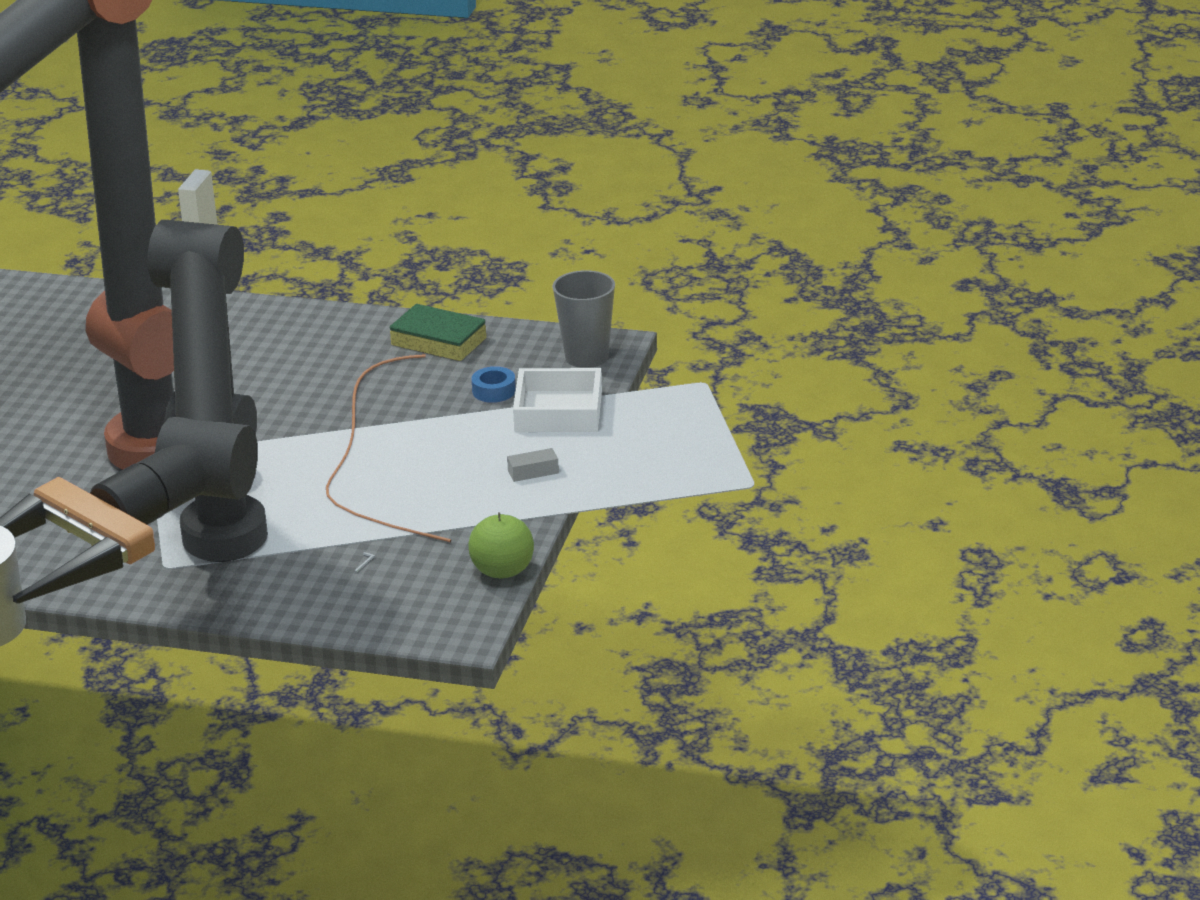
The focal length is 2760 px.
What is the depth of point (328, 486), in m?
3.052
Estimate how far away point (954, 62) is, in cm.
555.2
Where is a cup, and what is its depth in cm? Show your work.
Pixel: (585, 316)
Opposite edges: (584, 271), (584, 367)
Apparent span = 367 - 271 = 96 px
Real span ≈ 11.4 cm
Depth = focal length × real span / apparent span = 2760 × 11.4 / 96 = 327.8 cm
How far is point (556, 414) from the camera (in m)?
3.126
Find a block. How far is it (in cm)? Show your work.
Pixel: (533, 464)
Opposite edges: (508, 469), (558, 460)
Apparent span = √((558 - 508)² + (469 - 460)²) = 51 px
Real span ≈ 5.7 cm
Depth = focal length × real span / apparent span = 2760 × 5.7 / 51 = 308.5 cm
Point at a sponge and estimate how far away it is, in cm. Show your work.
Pixel: (438, 332)
Opposite edges: (394, 322), (481, 341)
Apparent span = √((481 - 394)² + (341 - 322)²) = 89 px
Real span ≈ 10.9 cm
Depth = focal length × real span / apparent span = 2760 × 10.9 / 89 = 338.0 cm
